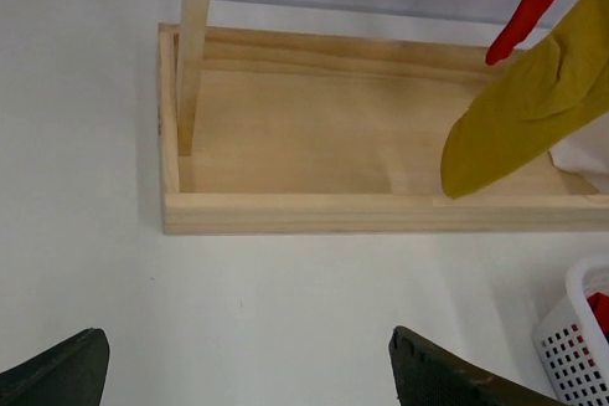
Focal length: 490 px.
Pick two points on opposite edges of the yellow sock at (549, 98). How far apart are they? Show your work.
Physical span ~ 6.9 cm
Edge pixels: (515, 62), (577, 128)
Span in the image = sqrt((577 - 515)**2 + (128 - 62)**2) = 91 px
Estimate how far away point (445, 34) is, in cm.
68.0
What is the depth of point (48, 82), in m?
0.533
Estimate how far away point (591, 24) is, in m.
0.318
